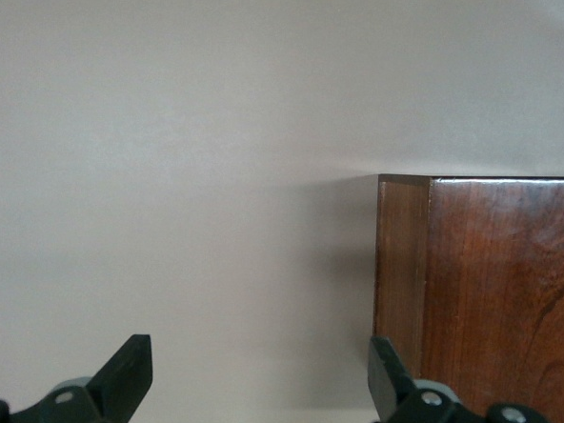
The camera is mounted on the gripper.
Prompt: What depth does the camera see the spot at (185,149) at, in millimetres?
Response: About 593 millimetres

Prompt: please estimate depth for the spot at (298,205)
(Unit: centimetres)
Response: About 60.2 centimetres

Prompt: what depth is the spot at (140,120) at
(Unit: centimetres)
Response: About 58.8 centimetres

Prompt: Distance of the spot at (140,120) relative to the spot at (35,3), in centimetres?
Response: About 23.3 centimetres

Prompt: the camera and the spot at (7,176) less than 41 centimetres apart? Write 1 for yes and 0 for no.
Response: 0

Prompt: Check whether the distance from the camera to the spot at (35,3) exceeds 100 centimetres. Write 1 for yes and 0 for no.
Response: 0

